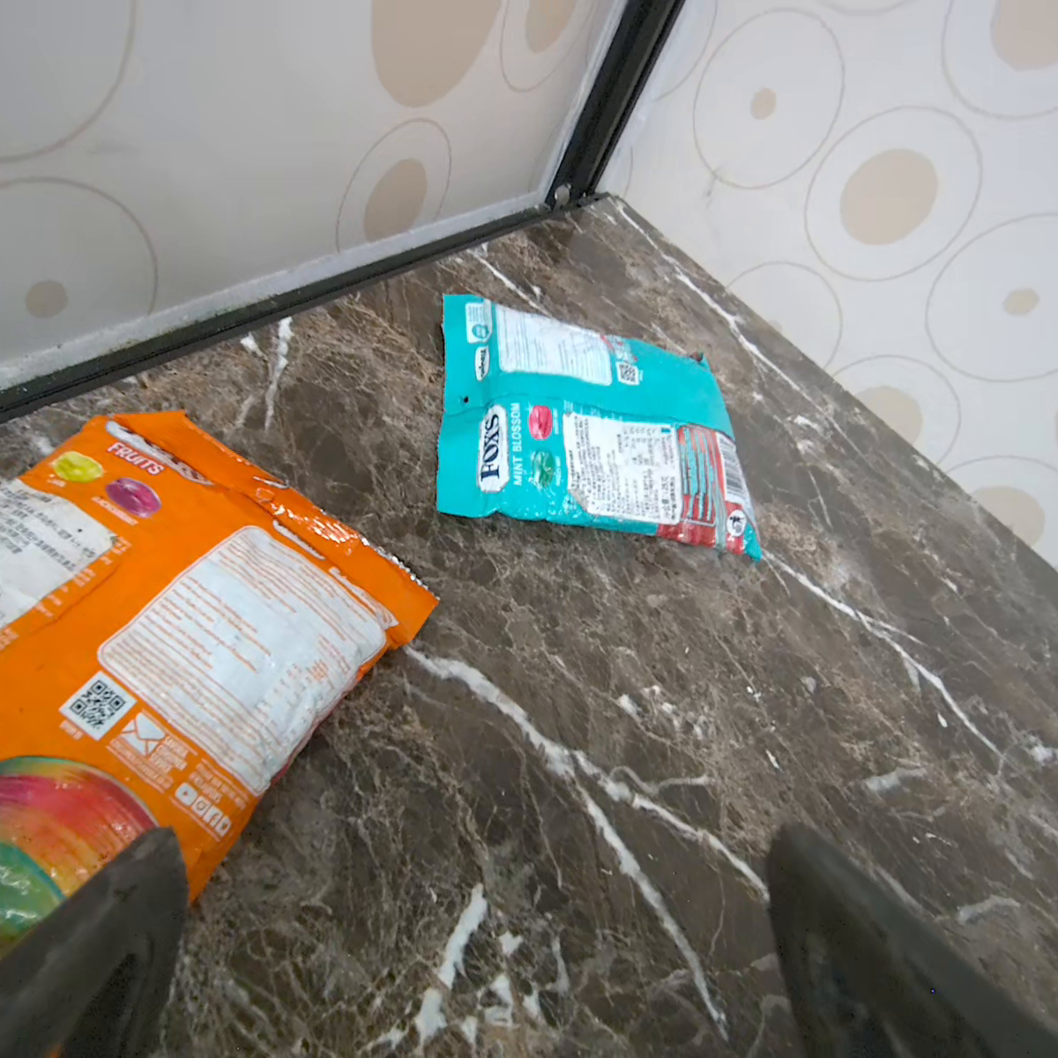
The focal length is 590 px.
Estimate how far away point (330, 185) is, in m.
0.350
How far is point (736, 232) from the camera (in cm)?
49.4
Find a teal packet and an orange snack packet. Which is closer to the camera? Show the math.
Teal packet: pixel (584, 431), depth ≈ 28.3 cm
Orange snack packet: pixel (78, 674), depth ≈ 14.9 cm
Depths: 14.9 < 28.3
Closer to the camera: orange snack packet
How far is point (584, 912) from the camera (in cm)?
19.4
